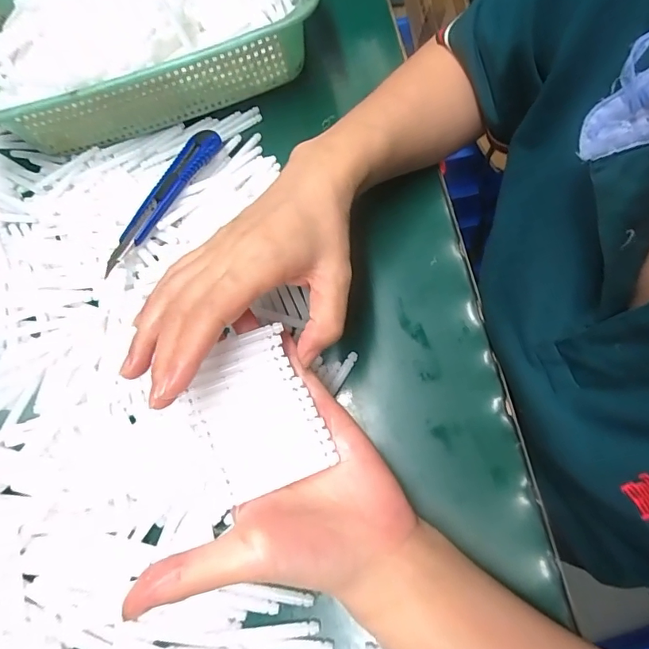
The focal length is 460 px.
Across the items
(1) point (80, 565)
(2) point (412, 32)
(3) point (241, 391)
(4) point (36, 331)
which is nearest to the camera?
(3) point (241, 391)

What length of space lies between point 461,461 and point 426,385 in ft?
0.163

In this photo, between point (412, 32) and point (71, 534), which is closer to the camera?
point (71, 534)

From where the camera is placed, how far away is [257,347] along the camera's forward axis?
255 millimetres

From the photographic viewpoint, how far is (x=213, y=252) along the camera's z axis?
0.255m

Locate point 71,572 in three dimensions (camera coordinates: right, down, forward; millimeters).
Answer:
(-142, 139, 283)

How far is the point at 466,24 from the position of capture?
0.296 m

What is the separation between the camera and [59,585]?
28.0 centimetres

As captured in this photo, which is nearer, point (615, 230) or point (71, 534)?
point (615, 230)

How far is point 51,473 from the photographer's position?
0.305 metres

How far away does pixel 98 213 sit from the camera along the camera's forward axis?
37.1cm

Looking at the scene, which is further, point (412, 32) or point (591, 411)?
point (412, 32)

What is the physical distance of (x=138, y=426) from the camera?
0.316m

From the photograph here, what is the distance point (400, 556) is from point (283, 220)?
175 millimetres

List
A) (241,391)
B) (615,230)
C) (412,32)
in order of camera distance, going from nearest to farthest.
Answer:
1. (615,230)
2. (241,391)
3. (412,32)

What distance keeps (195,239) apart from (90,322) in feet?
0.312

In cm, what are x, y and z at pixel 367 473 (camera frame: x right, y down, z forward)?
(2.2, 7.4, 23.8)

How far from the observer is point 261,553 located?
20.4cm

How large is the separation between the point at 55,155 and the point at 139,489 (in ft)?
0.952

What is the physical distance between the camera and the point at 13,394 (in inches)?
13.24

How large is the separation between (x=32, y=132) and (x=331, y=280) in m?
0.287

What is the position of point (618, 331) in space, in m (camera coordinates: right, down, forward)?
(0.129, 0.003, 0.194)

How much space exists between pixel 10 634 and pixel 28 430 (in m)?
0.112
